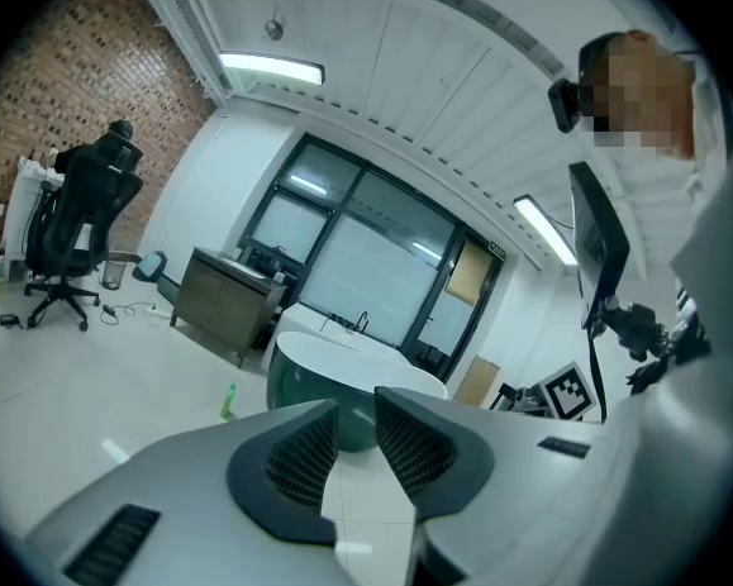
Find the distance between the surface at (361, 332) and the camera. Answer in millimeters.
2330 mm
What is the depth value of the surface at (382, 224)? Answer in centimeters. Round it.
239 cm
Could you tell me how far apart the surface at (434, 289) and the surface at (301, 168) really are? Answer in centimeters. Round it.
238 cm
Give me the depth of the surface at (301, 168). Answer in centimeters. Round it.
216 cm
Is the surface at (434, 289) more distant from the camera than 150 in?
no
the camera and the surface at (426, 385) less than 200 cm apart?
yes
